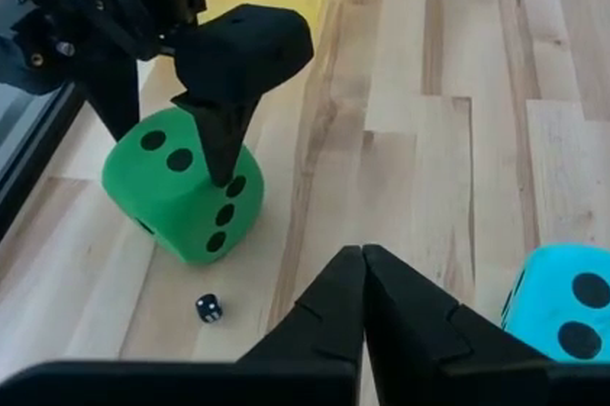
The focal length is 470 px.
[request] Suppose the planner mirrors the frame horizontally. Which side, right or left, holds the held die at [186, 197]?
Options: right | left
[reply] right
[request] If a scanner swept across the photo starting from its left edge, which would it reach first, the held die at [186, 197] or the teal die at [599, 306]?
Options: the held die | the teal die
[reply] the held die
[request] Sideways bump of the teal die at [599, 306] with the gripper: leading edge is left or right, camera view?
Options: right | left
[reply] right
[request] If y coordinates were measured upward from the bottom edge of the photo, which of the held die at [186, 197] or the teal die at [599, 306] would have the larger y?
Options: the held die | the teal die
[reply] the held die
